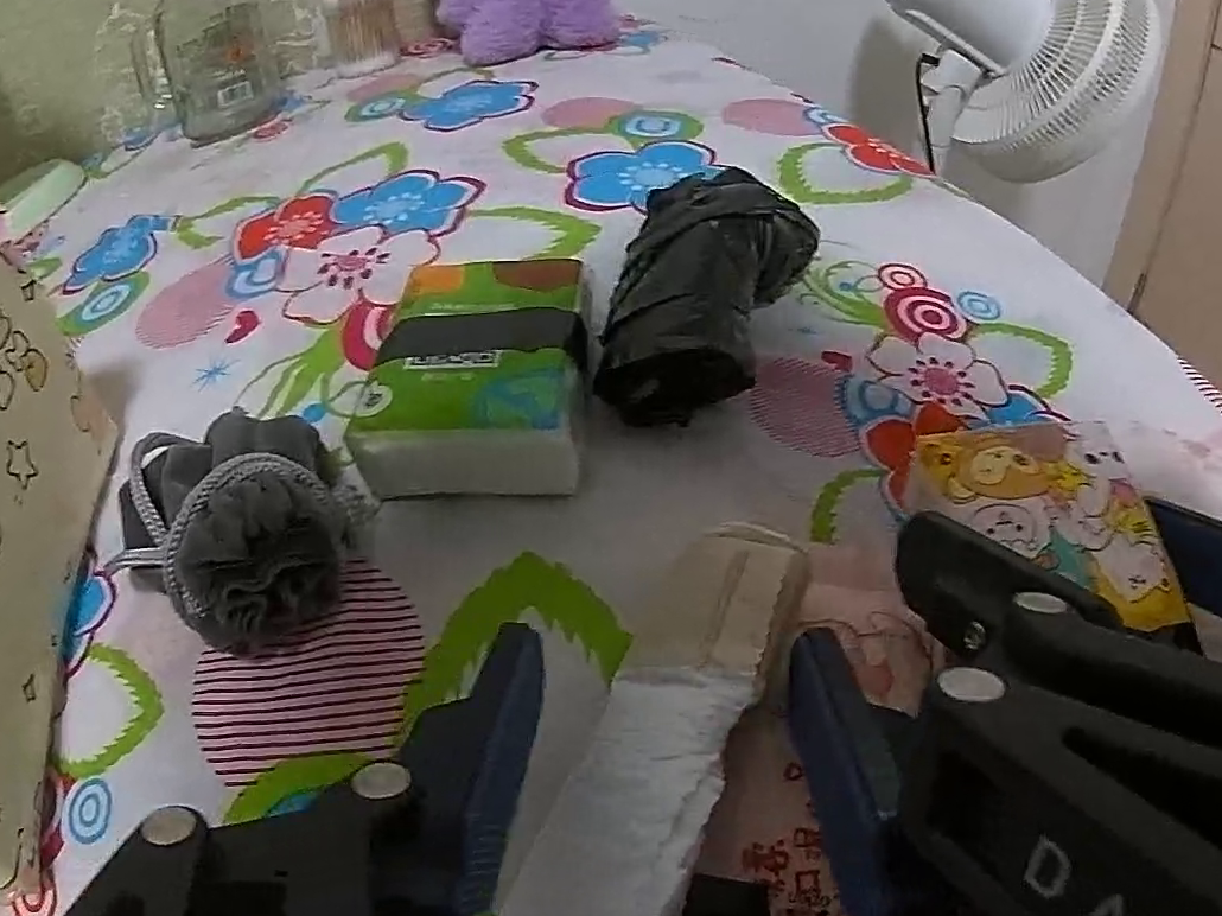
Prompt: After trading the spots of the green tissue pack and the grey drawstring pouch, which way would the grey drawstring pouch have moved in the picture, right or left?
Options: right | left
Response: right

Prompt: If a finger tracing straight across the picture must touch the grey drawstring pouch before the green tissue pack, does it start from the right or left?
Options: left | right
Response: left

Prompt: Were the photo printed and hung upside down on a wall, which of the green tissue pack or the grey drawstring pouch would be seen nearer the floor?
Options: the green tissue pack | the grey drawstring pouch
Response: the green tissue pack

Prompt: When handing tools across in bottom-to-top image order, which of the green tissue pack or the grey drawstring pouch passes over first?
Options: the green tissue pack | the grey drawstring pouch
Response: the grey drawstring pouch

